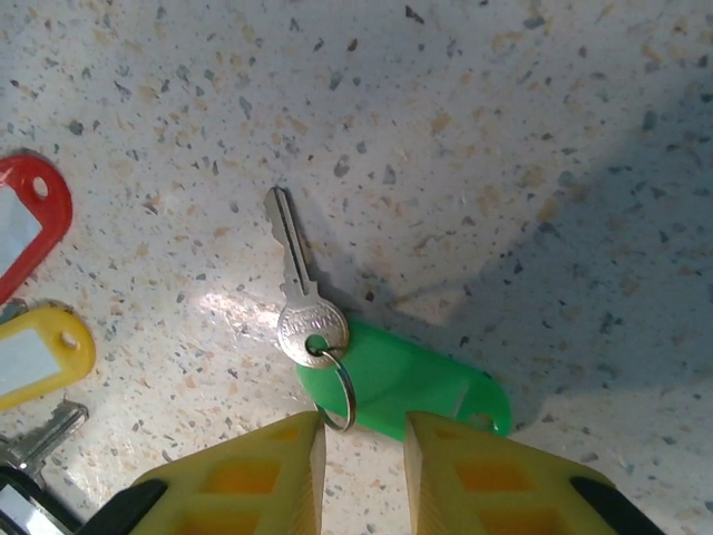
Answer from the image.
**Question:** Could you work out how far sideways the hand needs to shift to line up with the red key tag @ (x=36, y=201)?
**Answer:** Left 7.9 cm

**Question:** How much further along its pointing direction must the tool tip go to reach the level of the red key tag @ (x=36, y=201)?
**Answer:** 3.2 cm

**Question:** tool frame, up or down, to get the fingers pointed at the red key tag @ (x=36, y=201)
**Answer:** Up

